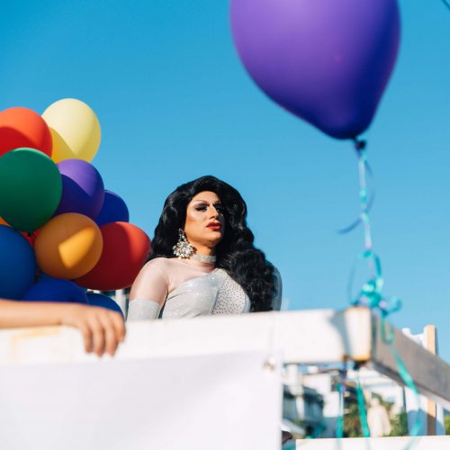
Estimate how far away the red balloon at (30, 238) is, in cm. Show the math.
Opposite edges: (21, 233), (36, 233)
Physical span ≈ 6.0 cm
Apparent span = 36 - 21 = 15 px
Focal length ≈ 790 px
Distance from the camera = focal length · physical span / apparent span = 790 · 6.0 / 15 = 316.0 cm
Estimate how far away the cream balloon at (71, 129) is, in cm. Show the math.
Opposite edges: (71, 98), (71, 158)
Physical span ≈ 27.3 cm
Apparent span = 158 - 98 = 60 px
Distance from the camera = focal length · physical span / apparent span = 790 · 27.3 / 60 = 359.4 cm
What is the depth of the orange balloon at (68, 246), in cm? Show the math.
Opposite edges: (33, 246), (102, 246)
Physical span ≈ 26.0 cm
Apparent span = 102 - 33 = 69 px
Distance from the camera = focal length · physical span / apparent span = 790 · 26.0 / 69 = 297.7 cm
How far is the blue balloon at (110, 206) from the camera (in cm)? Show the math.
Opposite edges: (106, 190), (106, 224)
Physical span ≈ 15.2 cm
Apparent span = 224 - 190 = 34 px
Distance from the camera = focal length · physical span / apparent span = 790 · 15.2 / 34 = 353.2 cm
